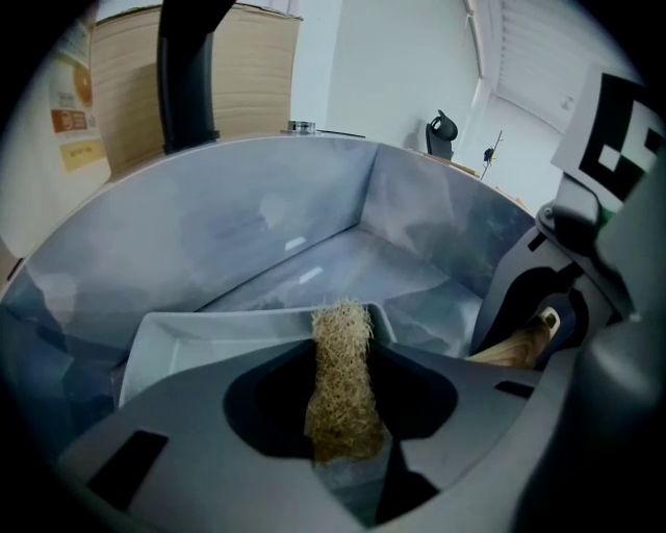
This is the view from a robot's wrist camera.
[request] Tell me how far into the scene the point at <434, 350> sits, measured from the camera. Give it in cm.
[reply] 12.5 centimetres
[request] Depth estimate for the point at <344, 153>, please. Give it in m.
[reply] 0.150 metres
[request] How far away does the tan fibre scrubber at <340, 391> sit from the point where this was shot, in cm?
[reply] 7.7 centimetres
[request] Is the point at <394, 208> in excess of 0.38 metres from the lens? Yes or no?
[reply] no
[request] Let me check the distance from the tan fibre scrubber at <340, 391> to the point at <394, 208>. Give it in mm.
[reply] 221 millimetres
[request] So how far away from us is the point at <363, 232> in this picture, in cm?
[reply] 25.3 centimetres
